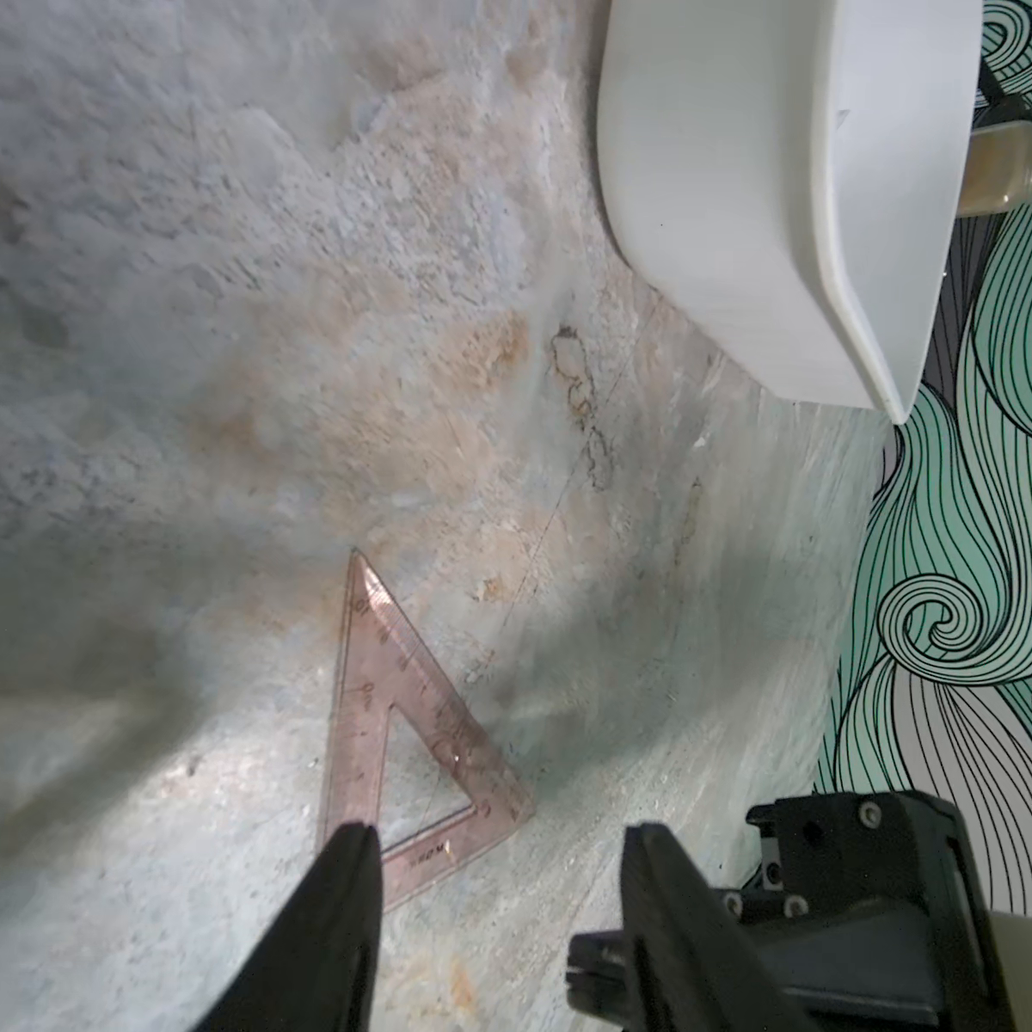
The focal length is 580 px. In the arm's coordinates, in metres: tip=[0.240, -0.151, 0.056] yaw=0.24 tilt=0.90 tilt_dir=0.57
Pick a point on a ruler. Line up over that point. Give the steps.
Ruler: at (390, 682)
Where the gripper would land: (329, 740)
Gap right in the image ≈ 0.017 m
Gap up in the image ≈ 0.006 m
Image right, in the arm's axes = (cos(yaw), sin(yaw)) = (cos(0.24), sin(0.24)) = (0.971, 0.238)
Image up, in the arm's axes = (-sin(yaw), cos(yaw)) = (-0.238, 0.971)
Move = gap right * image right + gap up * image up = 0.017 * (0.971, 0.238) + 0.006 * (-0.238, 0.971) = (0.015, 0.010) m
Target = tip + move = (0.240, -0.151) + (0.015, 0.010) = (0.255, -0.141) m
Length of the move = sqrt(0.015^2 + 0.010^2) = 0.018 m
Lined up already (within 0.02 m)? 0.018 < 0.02, so yes
